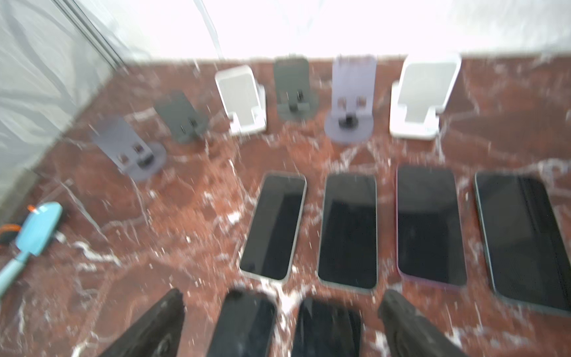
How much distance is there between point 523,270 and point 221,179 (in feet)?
1.32

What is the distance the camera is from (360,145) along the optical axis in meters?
0.37

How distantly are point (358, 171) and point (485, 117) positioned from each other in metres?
0.21

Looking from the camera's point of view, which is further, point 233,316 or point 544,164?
point 544,164

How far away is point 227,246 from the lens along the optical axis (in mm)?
330

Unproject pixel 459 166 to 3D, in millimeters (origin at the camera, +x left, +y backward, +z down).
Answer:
(-245, -322, -16)

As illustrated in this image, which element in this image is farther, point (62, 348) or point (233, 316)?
point (62, 348)

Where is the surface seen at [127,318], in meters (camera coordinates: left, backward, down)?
(0.221, -0.309, 0.181)

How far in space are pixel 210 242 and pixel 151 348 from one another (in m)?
0.28

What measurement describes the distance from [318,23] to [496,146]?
0.39m

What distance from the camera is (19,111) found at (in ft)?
1.74

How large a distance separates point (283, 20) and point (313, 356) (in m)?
0.57

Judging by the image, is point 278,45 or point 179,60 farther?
point 179,60

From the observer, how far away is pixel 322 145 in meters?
0.38

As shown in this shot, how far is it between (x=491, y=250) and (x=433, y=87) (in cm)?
20.2

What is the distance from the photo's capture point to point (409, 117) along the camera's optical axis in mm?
349

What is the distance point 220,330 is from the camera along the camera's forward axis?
27.4 cm

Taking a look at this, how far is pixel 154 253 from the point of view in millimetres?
347

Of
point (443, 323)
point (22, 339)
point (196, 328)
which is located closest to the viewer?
point (443, 323)

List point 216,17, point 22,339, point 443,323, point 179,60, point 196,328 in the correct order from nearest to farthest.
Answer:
point 443,323 → point 196,328 → point 22,339 → point 216,17 → point 179,60

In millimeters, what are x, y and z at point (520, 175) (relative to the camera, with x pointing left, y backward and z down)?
(-300, -295, -4)

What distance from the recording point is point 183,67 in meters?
0.58

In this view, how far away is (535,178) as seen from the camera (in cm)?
29.1
